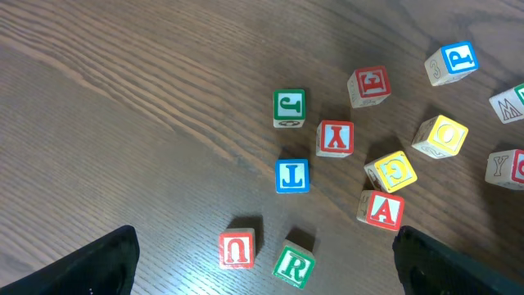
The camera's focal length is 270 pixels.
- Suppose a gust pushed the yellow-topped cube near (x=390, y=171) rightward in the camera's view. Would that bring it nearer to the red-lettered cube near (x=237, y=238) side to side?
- No
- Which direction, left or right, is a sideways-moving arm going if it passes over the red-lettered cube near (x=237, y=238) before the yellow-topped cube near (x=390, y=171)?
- Right
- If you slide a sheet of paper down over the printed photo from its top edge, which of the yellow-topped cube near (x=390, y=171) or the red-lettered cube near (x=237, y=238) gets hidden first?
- The yellow-topped cube
